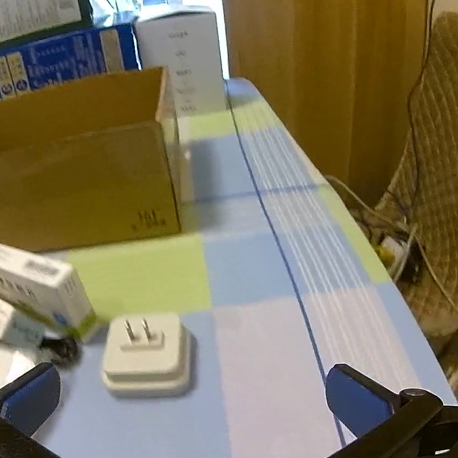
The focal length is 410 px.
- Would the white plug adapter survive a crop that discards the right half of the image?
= yes
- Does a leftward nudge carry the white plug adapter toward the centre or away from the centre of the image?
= away from the centre
